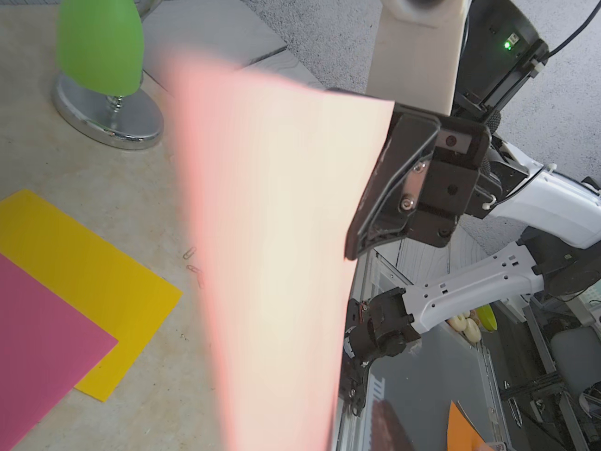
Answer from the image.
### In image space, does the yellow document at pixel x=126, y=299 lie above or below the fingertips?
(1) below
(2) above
2

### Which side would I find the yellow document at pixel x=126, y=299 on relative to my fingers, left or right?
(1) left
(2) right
1

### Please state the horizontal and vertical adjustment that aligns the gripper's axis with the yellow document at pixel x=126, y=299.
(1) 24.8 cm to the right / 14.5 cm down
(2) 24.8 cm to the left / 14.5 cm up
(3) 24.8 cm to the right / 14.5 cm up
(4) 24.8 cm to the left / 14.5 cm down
4

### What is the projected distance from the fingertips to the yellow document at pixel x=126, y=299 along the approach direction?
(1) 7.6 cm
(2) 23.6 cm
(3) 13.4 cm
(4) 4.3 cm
2

